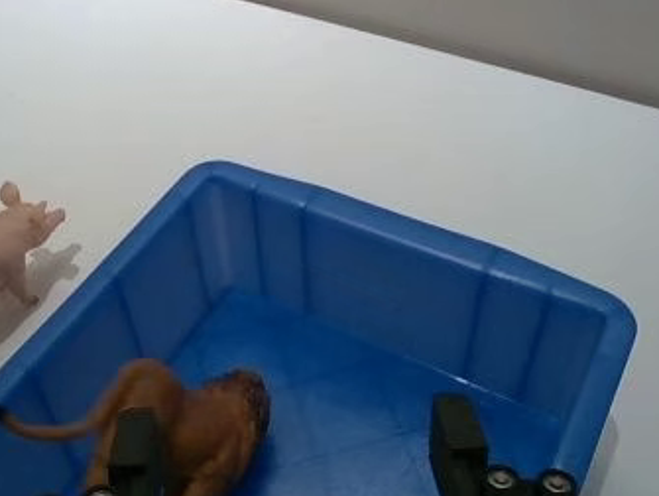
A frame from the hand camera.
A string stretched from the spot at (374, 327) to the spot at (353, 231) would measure 5.2 centimeters.
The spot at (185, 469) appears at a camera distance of 26.4 centimeters.
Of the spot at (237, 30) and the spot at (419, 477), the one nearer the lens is the spot at (419, 477).
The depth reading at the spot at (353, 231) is 29.9 centimeters.
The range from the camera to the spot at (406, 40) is 51.9 centimeters.
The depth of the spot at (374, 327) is 33.2 centimeters.
